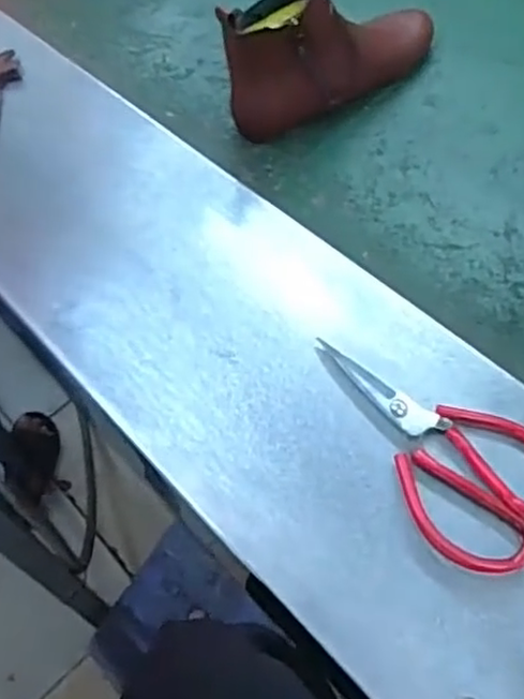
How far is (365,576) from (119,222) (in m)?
0.370

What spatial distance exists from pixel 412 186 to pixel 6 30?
1.727ft

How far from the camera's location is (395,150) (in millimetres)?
703

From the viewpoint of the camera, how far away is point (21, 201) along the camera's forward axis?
678 mm

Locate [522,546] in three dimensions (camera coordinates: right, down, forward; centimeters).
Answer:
(16.5, 12.3, 46.7)

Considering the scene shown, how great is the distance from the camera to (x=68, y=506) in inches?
54.42

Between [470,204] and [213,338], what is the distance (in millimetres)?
280

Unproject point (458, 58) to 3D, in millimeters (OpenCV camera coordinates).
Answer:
(222, -329, 777)

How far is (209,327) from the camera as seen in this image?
0.584m

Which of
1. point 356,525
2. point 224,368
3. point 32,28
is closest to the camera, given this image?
point 356,525

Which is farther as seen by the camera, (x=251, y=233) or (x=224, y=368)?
(x=251, y=233)

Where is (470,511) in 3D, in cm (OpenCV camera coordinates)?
(13.7, 10.5, 48.1)

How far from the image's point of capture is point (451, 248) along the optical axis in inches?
24.98

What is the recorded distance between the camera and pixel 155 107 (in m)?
0.763

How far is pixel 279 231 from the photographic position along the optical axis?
62.6 centimetres

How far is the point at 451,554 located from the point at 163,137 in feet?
1.509

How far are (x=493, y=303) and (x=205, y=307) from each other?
242mm

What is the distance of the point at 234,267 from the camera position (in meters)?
0.611

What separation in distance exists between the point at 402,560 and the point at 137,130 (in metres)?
0.472

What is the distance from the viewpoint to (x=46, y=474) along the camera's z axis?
4.413ft

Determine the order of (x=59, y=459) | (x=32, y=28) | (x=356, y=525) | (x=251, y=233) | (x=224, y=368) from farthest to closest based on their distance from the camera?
(x=59, y=459) > (x=32, y=28) > (x=251, y=233) > (x=224, y=368) > (x=356, y=525)

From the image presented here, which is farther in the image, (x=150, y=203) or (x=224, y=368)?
(x=150, y=203)
